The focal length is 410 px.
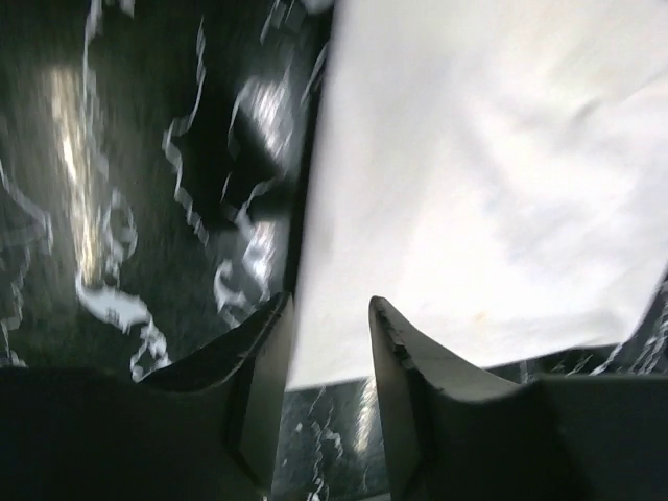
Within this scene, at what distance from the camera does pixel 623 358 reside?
338mm

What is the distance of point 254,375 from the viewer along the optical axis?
0.275ft

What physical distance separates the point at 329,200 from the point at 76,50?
100 mm

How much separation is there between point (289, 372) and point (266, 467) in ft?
0.32

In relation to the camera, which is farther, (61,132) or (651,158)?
(651,158)

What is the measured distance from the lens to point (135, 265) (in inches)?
6.65

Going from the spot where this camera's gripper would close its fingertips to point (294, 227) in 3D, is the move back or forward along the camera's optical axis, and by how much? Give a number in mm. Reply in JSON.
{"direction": "forward", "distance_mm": 36}

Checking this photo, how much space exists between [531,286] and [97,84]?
8.85 inches

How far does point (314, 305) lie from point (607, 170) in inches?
6.66

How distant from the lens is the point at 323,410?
0.24 meters

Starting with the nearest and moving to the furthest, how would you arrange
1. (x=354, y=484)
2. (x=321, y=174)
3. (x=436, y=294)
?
(x=321, y=174)
(x=436, y=294)
(x=354, y=484)

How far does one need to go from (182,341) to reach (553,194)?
199mm

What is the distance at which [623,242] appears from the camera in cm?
24.1

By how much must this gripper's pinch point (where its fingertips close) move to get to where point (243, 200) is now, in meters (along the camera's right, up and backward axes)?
(-0.037, 0.042, -0.023)

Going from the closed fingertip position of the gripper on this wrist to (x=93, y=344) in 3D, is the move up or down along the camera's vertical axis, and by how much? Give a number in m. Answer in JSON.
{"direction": "down", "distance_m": 0.021}

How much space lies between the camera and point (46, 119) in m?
0.14

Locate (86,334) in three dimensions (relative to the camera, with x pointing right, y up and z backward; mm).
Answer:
(-108, -35, -175)

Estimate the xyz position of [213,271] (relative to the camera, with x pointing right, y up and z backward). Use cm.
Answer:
(-5.5, -0.8, -18.2)

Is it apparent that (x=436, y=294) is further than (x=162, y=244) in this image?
Yes

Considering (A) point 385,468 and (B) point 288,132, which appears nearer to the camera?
(B) point 288,132

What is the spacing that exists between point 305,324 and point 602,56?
0.18 metres

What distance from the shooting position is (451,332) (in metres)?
0.22

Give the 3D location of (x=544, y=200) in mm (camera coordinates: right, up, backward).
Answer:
(107, 27, -207)

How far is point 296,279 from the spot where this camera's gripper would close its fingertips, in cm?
4.7

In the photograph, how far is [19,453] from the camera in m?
0.03

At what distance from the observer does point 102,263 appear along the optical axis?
0.538 ft

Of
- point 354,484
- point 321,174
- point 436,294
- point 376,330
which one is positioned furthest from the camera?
point 354,484
